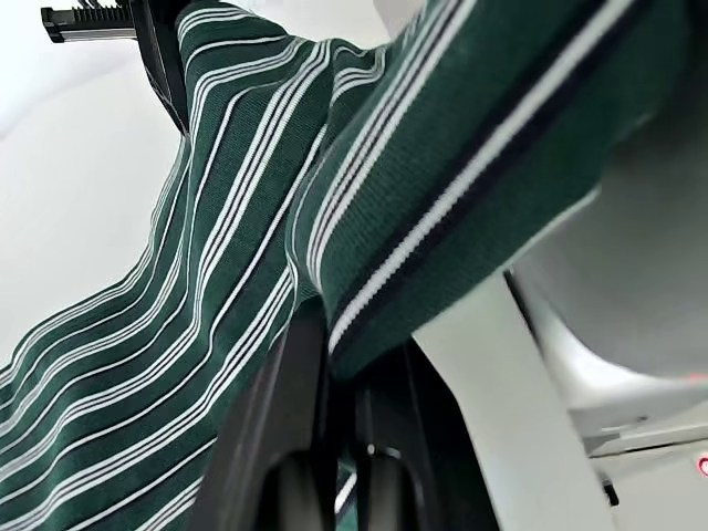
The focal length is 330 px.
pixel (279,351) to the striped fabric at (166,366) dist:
4.9 inches
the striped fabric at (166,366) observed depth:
6.3 inches
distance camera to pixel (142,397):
6.0 inches
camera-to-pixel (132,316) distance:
7.6 inches
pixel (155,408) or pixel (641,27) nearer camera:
pixel (641,27)
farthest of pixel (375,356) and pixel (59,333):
pixel (59,333)
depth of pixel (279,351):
2.5 inches
